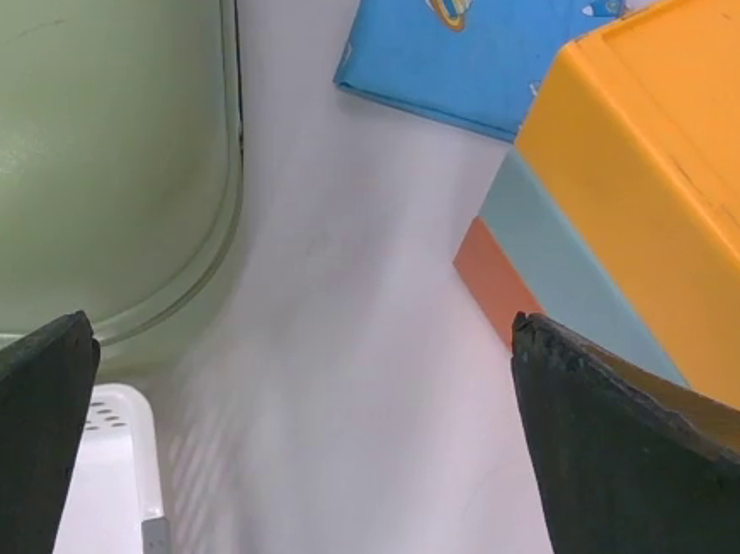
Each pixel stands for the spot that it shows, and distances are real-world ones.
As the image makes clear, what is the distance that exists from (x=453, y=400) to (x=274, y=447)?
10.8 cm

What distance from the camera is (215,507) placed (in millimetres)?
410

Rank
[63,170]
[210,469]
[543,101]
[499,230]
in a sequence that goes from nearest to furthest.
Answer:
[63,170]
[543,101]
[499,230]
[210,469]

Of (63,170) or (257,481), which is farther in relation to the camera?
(257,481)

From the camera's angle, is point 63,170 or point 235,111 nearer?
point 63,170

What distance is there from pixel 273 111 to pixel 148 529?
0.29m

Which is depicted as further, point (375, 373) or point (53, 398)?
point (375, 373)

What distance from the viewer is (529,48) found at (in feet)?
1.71

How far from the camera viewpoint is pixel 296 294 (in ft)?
1.50

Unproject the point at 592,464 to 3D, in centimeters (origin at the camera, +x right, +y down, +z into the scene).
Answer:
(3.2, 2.7, 11.2)

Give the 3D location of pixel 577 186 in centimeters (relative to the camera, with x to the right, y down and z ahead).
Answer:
(8.2, -3.7, 30.1)

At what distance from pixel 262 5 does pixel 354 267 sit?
0.22 m

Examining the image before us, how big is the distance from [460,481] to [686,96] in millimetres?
250

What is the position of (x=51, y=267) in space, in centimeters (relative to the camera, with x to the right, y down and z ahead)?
(-11.7, -0.3, 26.1)

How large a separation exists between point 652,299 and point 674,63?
8.8 cm

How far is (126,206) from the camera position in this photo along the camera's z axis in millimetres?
258

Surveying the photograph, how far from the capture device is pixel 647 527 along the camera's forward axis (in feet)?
0.31

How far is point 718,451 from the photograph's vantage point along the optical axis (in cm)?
8.3

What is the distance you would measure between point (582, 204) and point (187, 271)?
0.17 meters

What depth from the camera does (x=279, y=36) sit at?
0.52m

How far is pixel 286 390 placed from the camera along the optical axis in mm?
436

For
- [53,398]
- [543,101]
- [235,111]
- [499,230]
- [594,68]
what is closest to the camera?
[53,398]

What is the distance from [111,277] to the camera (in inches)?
11.01
